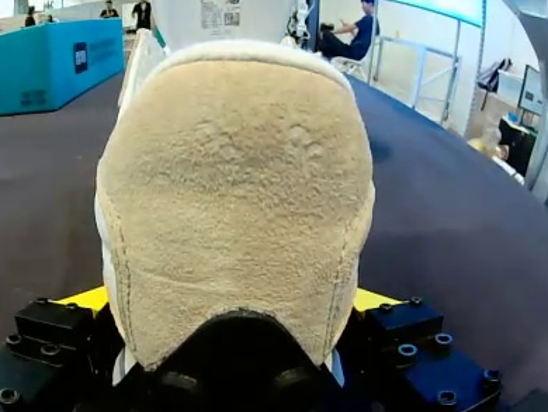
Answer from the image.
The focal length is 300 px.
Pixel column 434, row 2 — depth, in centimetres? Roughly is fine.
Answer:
139
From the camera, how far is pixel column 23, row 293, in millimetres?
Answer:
112
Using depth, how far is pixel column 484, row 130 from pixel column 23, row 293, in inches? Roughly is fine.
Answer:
130
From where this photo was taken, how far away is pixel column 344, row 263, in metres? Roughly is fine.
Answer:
0.07
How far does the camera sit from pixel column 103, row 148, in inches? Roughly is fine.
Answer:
10
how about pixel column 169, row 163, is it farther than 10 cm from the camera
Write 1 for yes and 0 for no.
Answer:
0
